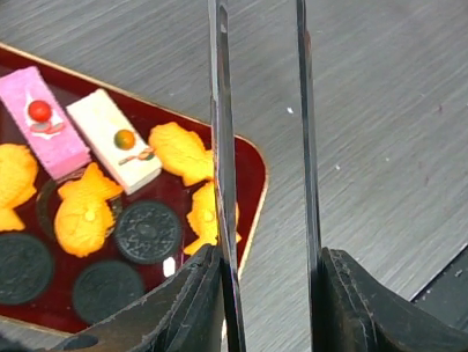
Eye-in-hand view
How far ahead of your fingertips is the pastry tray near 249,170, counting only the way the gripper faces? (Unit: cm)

15.9 centimetres in the pointing direction.

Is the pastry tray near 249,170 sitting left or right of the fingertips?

The pastry tray near 249,170? left.

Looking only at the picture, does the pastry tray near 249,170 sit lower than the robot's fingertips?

No.

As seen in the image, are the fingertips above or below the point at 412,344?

In the image, the fingertips are above the point at 412,344.

